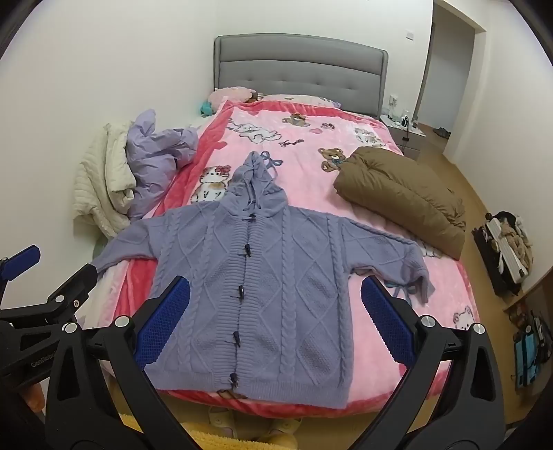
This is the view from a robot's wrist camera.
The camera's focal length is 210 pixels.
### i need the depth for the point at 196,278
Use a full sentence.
In this image, the depth of the point at 196,278 is roughly 19.2 inches.

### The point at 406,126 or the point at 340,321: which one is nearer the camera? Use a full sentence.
Of the two, the point at 406,126 and the point at 340,321, the one nearest the camera is the point at 340,321.

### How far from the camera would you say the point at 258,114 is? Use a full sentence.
The camera's distance to the point at 258,114 comes out to 50.8 inches.

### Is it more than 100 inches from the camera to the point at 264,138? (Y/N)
N

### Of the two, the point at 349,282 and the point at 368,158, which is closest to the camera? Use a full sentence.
Weighing the point at 349,282 against the point at 368,158 for camera distance, the nearer is the point at 349,282.

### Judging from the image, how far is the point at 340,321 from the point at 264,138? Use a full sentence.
The point at 340,321 and the point at 264,138 sit about 36.4 inches from each other.

